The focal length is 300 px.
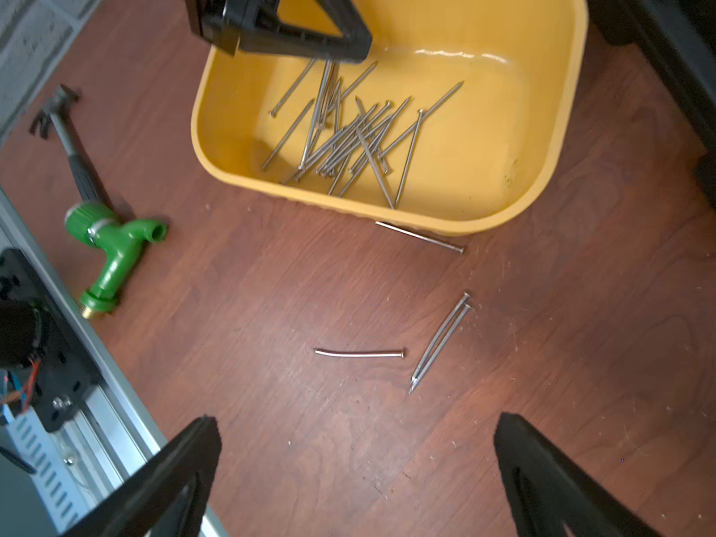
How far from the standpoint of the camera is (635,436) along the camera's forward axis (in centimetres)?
19.0

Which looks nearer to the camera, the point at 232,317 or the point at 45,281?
the point at 232,317

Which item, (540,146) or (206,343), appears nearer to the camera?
(540,146)

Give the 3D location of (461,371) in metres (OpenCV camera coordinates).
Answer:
(0.075, 0.069, 0.219)

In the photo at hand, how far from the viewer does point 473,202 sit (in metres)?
0.23

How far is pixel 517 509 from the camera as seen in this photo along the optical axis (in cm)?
8.7

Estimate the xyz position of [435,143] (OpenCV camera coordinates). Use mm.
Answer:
(62, -94, 240)

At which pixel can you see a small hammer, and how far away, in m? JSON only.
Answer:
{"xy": [70, 135], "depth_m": 0.353}

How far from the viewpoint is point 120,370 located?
293 millimetres

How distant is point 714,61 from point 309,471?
0.34 meters

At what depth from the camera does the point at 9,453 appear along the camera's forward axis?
0.30m

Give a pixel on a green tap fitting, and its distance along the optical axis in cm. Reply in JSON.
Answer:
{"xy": [114, 247], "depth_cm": 28.6}

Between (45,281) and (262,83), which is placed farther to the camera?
(45,281)

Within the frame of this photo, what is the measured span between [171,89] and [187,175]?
100mm

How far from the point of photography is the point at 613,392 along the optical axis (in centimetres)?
19.5

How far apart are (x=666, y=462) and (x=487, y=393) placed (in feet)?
0.34

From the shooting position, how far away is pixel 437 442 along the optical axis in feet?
0.71

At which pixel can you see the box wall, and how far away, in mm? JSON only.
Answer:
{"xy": [434, 220], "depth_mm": 168}

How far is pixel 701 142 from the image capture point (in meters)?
0.20

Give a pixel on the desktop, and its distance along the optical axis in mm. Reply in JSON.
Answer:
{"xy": [595, 372], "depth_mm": 199}

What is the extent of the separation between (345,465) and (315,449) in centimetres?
2.6
